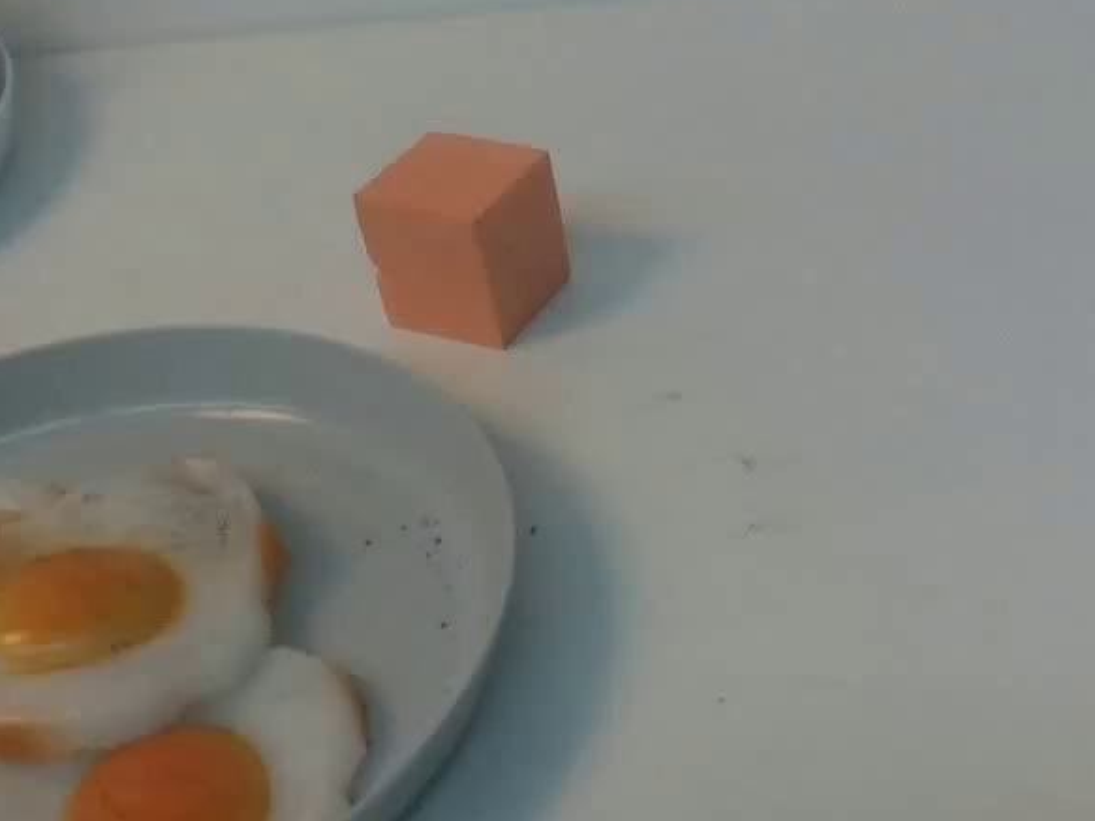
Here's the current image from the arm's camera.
[request] which direction does the orange cube at pixel (462,233) need to be dragged to reach the eggs, right or left?
[reply] left
[request] To get the orange cube at pixel (462,233) to the eggs, which way does it have to go in the frame: down or up?
[reply] down
[request] Does the orange cube at pixel (462,233) measure over 3 cm across?
[reply] yes
